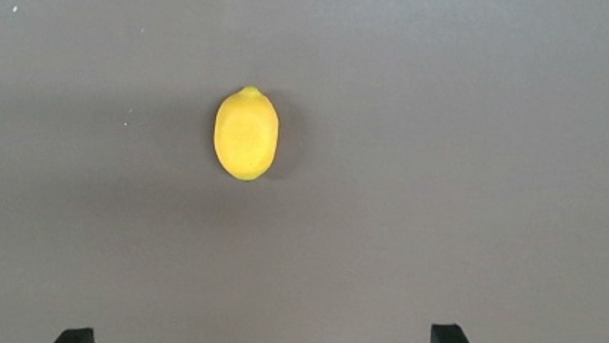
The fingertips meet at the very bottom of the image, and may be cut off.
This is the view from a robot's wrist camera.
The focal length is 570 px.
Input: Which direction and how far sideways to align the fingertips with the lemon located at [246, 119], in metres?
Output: left 0.037 m
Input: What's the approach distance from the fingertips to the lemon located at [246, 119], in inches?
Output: approx. 14.8 in
